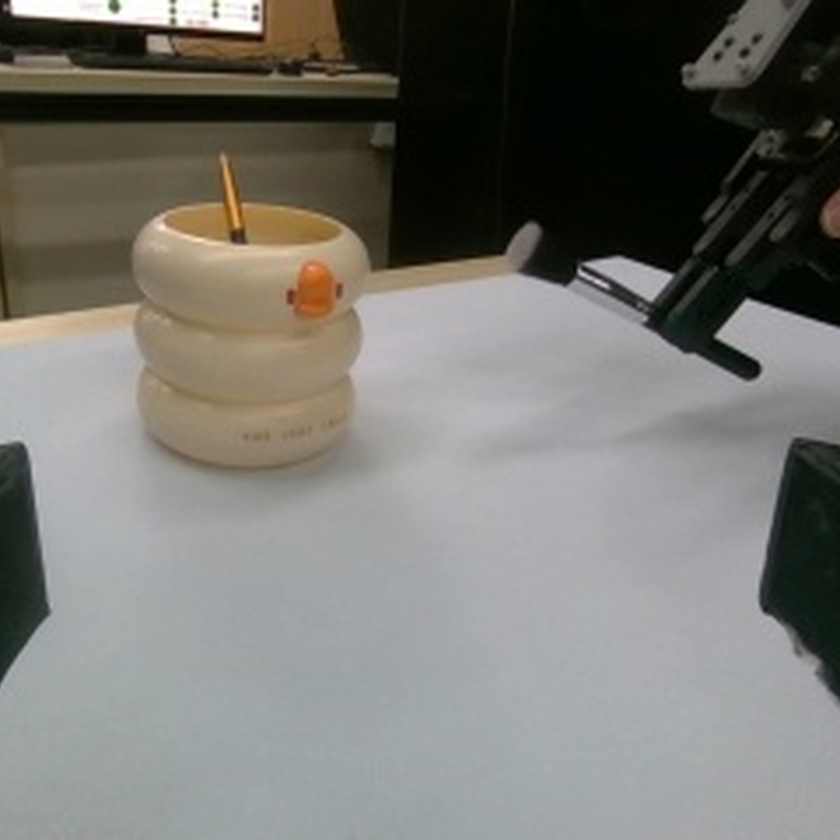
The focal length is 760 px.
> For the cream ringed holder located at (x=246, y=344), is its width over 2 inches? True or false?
true
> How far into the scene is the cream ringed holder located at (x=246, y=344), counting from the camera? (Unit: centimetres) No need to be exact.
The cream ringed holder located at (x=246, y=344) sits about 31 centimetres away.
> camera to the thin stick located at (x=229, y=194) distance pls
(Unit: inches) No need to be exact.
It's roughly 14 inches from the lens.
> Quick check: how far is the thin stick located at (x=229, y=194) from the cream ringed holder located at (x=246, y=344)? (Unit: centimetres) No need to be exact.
My estimate is 9 centimetres.
